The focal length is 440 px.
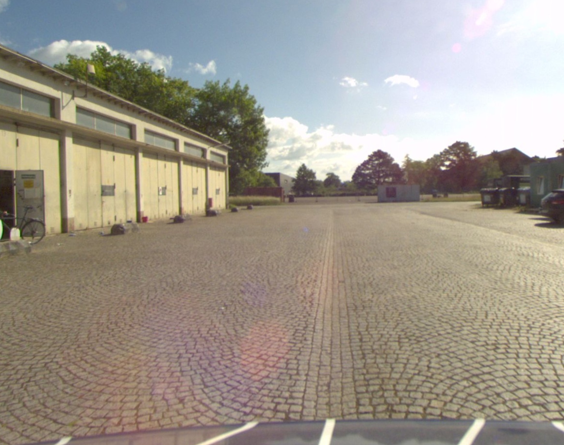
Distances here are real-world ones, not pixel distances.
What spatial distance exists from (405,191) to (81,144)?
5269cm

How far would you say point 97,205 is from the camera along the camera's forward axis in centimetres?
1907

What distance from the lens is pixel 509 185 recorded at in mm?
32825

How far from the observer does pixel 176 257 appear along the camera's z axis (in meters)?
11.4

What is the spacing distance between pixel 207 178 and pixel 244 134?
1432 cm

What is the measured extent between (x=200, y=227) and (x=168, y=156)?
7903mm

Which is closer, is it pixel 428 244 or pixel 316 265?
pixel 316 265

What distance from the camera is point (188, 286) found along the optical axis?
26.7 feet

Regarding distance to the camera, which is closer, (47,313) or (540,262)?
(47,313)

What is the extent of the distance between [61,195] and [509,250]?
592 inches

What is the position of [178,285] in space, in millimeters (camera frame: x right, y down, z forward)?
(-1767, 1100, 8224)

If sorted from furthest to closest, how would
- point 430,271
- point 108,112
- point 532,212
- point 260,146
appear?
point 260,146 > point 532,212 > point 108,112 > point 430,271

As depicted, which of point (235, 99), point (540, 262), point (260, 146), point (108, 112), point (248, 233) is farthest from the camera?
point (260, 146)

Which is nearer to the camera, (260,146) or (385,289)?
(385,289)

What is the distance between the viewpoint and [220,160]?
3831 cm

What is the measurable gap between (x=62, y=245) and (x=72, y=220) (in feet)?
9.63

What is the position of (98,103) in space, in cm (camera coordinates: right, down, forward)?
(-731, -488, 1871)

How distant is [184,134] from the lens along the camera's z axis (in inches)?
1135

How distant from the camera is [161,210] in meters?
25.6

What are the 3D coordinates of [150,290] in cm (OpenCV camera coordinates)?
(-214, 113, 781)

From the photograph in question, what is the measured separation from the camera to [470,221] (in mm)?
22543

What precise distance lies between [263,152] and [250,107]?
604 centimetres

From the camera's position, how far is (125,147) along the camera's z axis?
2132 centimetres
